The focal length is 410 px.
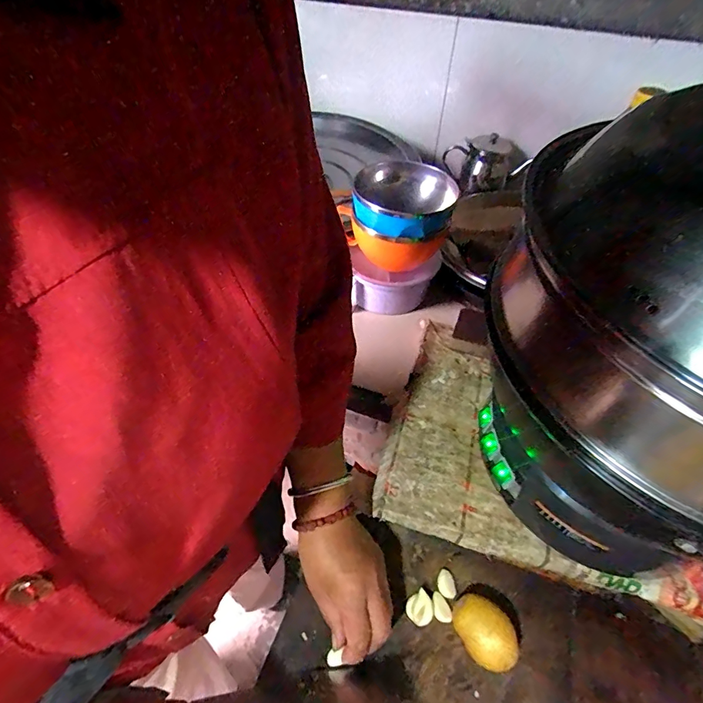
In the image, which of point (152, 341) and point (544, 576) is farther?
point (544, 576)

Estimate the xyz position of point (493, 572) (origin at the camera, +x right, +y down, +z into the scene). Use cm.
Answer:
(15.2, 23.8, 44.4)

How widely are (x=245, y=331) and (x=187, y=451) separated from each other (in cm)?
5.5

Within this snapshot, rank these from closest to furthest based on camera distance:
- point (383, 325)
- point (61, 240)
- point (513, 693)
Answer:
point (61, 240)
point (513, 693)
point (383, 325)

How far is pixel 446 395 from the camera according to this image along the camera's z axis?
545 mm

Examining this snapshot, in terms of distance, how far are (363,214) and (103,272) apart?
0.464 m

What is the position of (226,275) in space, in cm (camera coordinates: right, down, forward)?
(-5.1, -3.1, 16.8)

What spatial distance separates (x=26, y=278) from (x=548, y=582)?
0.514 m

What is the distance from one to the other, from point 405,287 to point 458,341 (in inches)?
4.94

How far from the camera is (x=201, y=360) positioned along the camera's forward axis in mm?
166

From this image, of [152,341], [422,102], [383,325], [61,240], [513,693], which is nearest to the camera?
[61,240]

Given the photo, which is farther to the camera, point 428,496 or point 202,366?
point 428,496

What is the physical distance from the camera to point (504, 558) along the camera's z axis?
444 millimetres

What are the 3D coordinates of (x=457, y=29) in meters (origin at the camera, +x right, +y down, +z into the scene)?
(0.197, -0.598, 0.767)

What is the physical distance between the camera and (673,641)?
40.5 centimetres

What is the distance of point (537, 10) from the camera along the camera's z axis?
768 mm

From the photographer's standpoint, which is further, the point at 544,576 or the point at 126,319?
the point at 544,576

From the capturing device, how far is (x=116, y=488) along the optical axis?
0.150 m

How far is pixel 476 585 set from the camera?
0.439 metres

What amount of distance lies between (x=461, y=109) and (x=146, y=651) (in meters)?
0.980

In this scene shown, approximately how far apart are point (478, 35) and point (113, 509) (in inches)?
36.78

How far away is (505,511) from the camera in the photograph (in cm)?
44.7

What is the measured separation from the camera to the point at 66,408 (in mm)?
137
